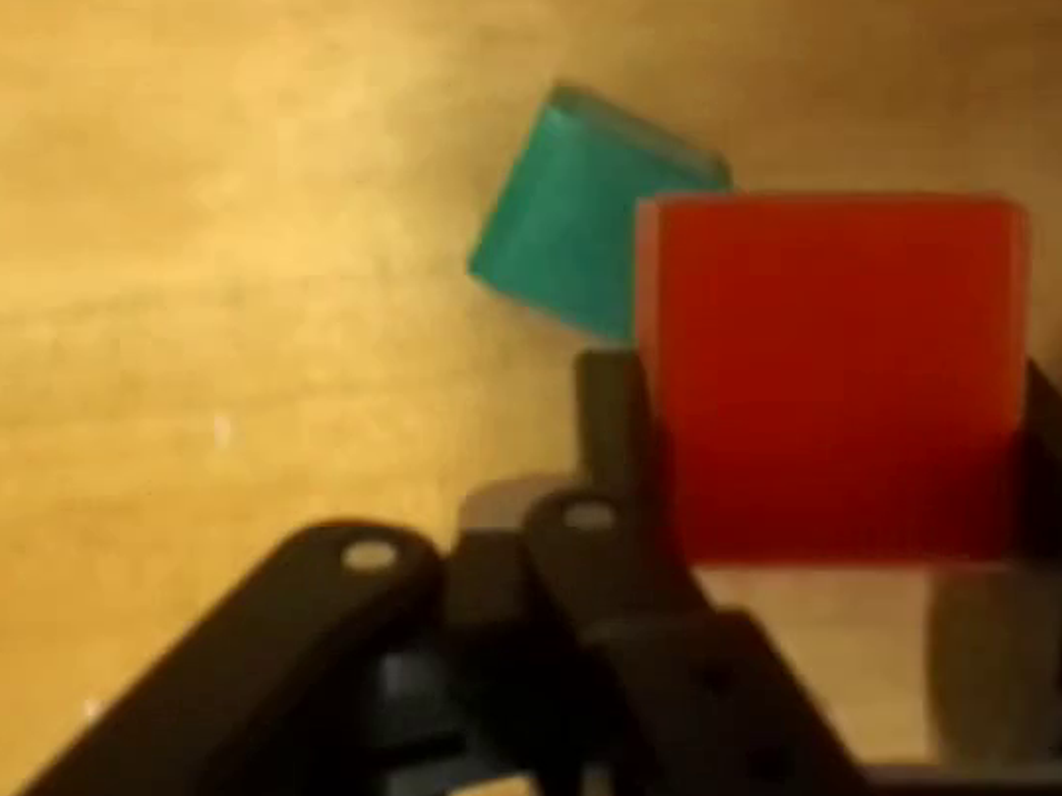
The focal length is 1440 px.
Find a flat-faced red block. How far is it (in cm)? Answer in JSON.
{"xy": [826, 299], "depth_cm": 15.0}
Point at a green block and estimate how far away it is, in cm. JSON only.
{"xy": [555, 256], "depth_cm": 23.4}
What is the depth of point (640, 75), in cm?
24.8
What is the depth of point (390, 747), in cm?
11.5
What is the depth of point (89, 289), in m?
0.268
